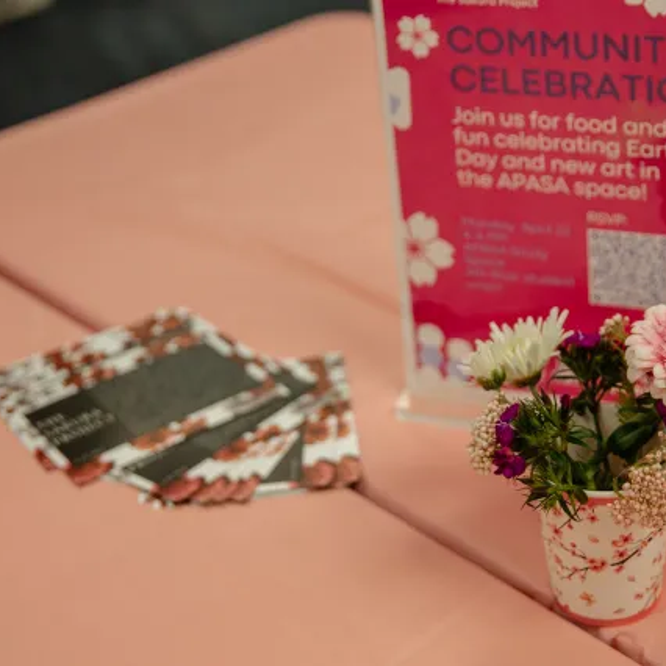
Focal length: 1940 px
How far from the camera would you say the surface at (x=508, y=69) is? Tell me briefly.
That's 108.4 centimetres.

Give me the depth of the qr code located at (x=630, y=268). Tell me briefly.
It's roughly 110.7 centimetres from the lens.

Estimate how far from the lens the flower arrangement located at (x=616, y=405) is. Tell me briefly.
100.2 centimetres, roughly.

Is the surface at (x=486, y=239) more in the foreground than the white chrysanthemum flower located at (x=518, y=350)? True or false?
false

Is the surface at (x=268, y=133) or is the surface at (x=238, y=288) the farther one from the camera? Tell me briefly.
Looks like the surface at (x=268, y=133).

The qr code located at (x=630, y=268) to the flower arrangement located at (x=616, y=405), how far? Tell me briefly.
~13.0 centimetres

